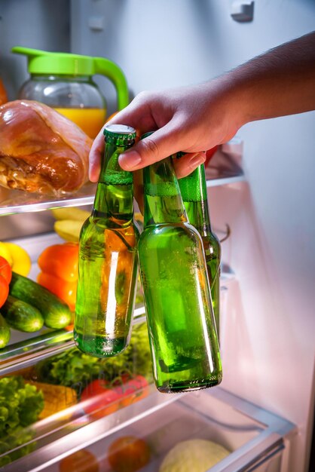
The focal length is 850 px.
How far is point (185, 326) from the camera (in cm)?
82.1
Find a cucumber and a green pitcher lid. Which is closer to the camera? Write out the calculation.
Cucumber: pixel (41, 301), depth ≈ 120.3 cm
Green pitcher lid: pixel (56, 62), depth ≈ 135.1 cm
Comparison: 120.3 < 135.1
Answer: cucumber
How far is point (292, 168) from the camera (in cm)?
131.5
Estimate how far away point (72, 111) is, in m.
1.363
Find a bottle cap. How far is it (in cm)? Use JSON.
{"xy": [119, 133], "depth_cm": 83.1}
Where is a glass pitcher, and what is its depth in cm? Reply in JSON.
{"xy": [72, 85], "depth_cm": 138.5}
